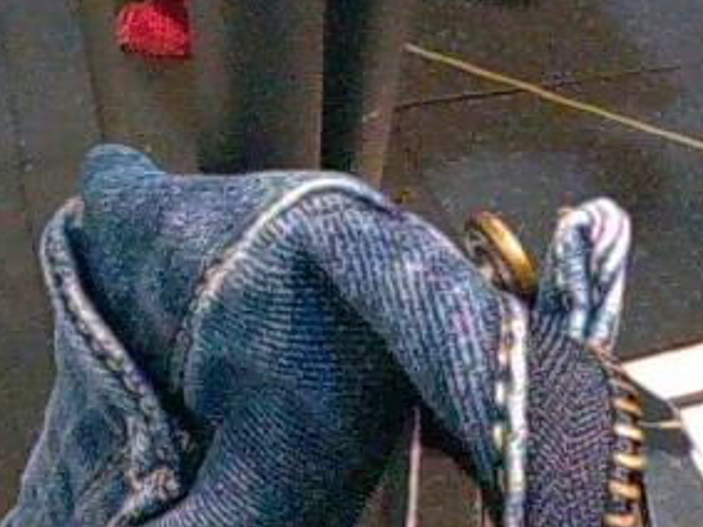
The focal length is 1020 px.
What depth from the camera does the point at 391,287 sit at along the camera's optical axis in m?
0.094

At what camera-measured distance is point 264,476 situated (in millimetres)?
110

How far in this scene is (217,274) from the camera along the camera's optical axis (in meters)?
0.111

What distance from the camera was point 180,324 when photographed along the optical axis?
116 millimetres

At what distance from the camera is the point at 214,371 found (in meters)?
0.112

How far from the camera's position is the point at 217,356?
0.112 m

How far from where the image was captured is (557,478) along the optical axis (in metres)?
0.076

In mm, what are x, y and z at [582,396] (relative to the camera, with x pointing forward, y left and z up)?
(80, -19, -11)

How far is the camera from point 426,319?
0.298ft

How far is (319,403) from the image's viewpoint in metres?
0.107

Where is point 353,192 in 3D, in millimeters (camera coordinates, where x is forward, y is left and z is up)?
(106, -1, 7)

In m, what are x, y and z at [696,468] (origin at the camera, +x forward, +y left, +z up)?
(0.078, -0.027, -0.016)

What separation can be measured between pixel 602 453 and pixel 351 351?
0.035 m
